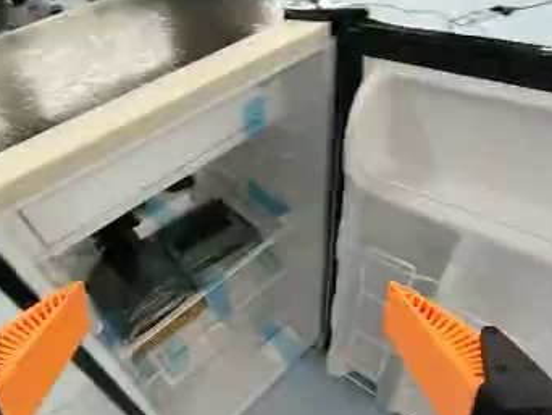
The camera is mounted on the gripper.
- Determine the distance from the door at [547, 223] to the fridge at [131, 68]. (in meters) Format: JSON
- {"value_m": 0.467}
- distance from camera to the door at [547, 223], in meters? Format: JSON
- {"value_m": 0.430}
- Depth comparison between the fridge at [131, 68] and the spot at [213, 315]: which is farther? Format: JSON
- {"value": "spot at [213, 315]"}
- From the camera's point of view, which is nearer: the spot at [252, 362] or the spot at [299, 251]? Format: JSON
- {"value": "spot at [299, 251]"}
- Estimate how far from the lens the spot at [291, 196] is. (in meters) Format: JSON
- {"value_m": 0.720}
- What distance separates the spot at [28, 46] from the camera, in meters? Format: JSON
- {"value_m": 0.470}
- The spot at [502, 238] and the spot at [142, 304]: which of them is farther from the lens? Format: JSON
- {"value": "spot at [142, 304]"}
- For the log: distance between the spot at [252, 362] and the spot at [502, 238], in meters? Format: JSON
- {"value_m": 0.678}
